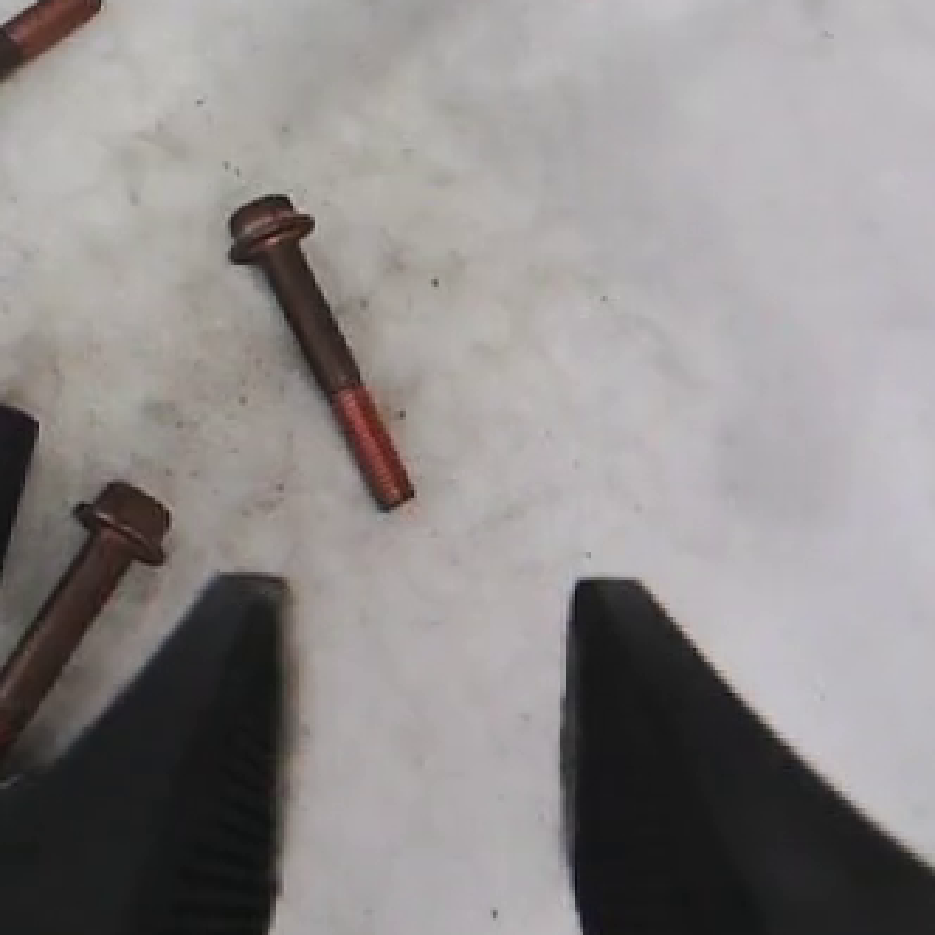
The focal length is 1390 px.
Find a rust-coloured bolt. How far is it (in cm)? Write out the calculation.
Location: (266, 232)
Opposite edges: (252, 204), (397, 449)
Apparent size = sqrt((397 - 252)^2 + (449 - 204)^2) = 285 px
Physical size ≈ 6.2 cm
Distance from the camera = focal length * physical size / apparent size = 1390 * 6.2 / 285 = 30.2 cm
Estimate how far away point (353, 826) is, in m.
0.271
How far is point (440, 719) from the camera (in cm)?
28.5
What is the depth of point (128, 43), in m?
0.331
